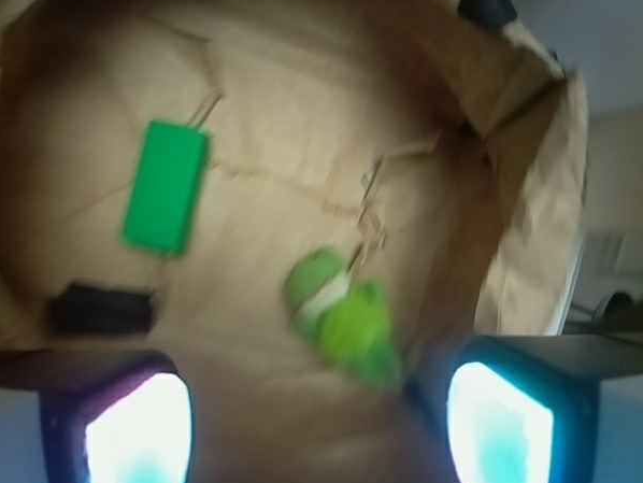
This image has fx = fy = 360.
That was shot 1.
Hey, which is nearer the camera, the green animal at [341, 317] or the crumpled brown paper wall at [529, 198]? The crumpled brown paper wall.
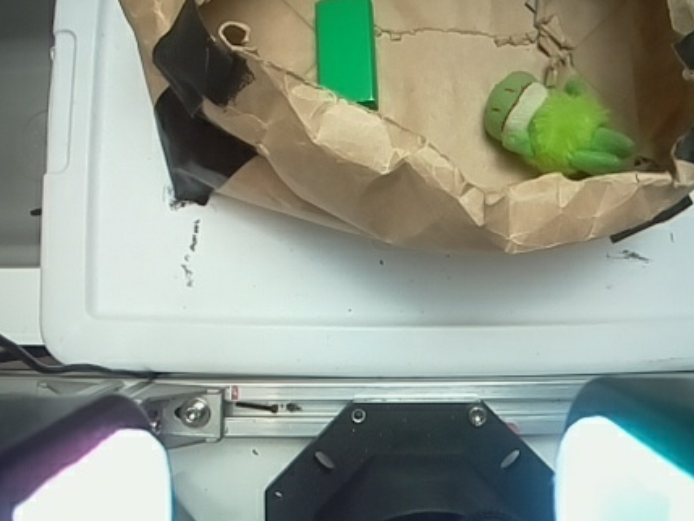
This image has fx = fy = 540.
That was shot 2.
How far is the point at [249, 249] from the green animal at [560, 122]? 169 mm.
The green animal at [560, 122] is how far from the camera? 253 mm.
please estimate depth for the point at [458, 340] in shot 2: 278 mm.
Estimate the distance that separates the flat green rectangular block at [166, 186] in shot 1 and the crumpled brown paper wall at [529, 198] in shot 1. 160 mm.
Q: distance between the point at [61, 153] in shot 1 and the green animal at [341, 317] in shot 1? 173 mm.
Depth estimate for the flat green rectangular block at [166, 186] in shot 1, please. 174 mm.
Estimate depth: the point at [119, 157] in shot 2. 287 mm.
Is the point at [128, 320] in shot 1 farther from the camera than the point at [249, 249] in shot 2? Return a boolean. False
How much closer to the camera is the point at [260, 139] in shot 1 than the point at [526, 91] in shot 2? 57 mm.
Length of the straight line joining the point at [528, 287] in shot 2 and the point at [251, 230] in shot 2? 149 mm.
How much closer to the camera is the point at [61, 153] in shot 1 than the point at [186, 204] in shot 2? 106 mm.
